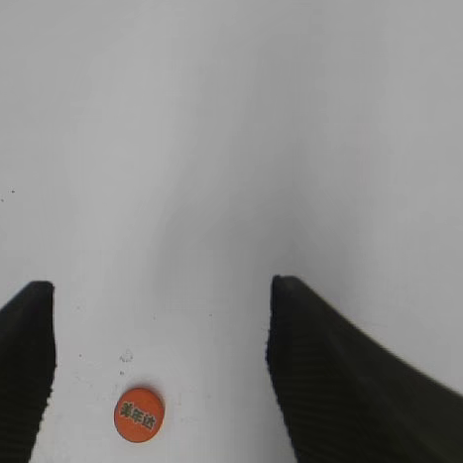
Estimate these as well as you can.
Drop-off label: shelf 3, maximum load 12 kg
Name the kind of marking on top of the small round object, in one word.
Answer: Lettering
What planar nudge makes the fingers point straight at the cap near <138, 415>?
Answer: Left by 13 mm, down by 148 mm
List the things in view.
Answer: Orange disc, pale surface, two black gripper fingers
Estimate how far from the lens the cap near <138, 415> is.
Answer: 282 mm
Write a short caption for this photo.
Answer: A small round orange object with dark lettering sits on a plain pale surface between two black gripper fingers.
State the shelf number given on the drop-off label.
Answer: Shelf 3
